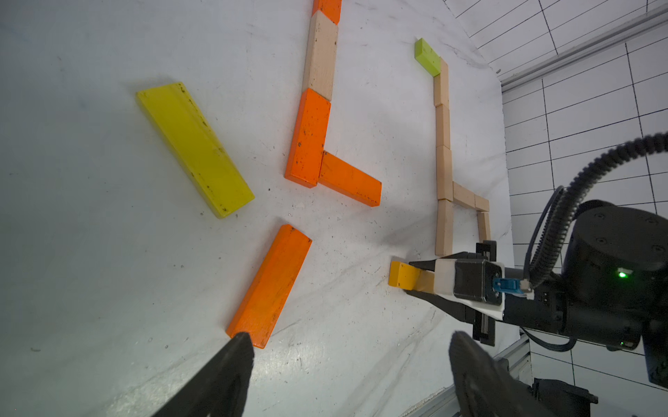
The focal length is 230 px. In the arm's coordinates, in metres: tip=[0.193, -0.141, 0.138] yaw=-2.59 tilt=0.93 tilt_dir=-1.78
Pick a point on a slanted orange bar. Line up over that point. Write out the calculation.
Slanted orange bar: at (256, 317)
Going straight down, the gripper lands at: (244, 299)
Offset right in the image ≈ 0.008 m
Offset up in the image ≈ -0.013 m
Image right, in the arm's axes = (cos(yaw), sin(yaw)) = (cos(-2.59), sin(-2.59)) = (-0.852, -0.524)
Image up, in the arm's axes = (-sin(yaw), cos(yaw)) = (0.524, -0.852)
Move = offset right × image right + offset up × image up = 0.008 × (-0.852, -0.524) + (-0.013) × (0.524, -0.852) = (-0.014, 0.007) m
New position = tip + move = (0.193, -0.141) + (-0.014, 0.007) = (0.179, -0.134) m
Distance to move = √((-0.014)² + 0.007²) = 0.016 m
Lined up before moving (within 0.02 m)? 0.016 < 0.02, so yes
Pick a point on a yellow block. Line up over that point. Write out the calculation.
Yellow block: at (168, 103)
Going straight down, the gripper lands at: (244, 299)
Offset right in the image ≈ -0.057 m
Offset up in the image ≈ 0.122 m
Image right, in the arm's axes = (cos(yaw), sin(yaw)) = (cos(-2.59), sin(-2.59)) = (-0.852, -0.524)
Image up, in the arm's axes = (-sin(yaw), cos(yaw)) = (0.524, -0.852)
Move = offset right × image right + offset up × image up = -0.057 × (-0.852, -0.524) + 0.122 × (0.524, -0.852) = (0.112, -0.074) m
New position = tip + move = (0.193, -0.141) + (0.112, -0.074) = (0.305, -0.215) m
Distance to move = √(0.112² + (-0.074)²) = 0.134 m
Lined up before moving (within 0.02 m)? 0.134 ≥ 0.02, so no
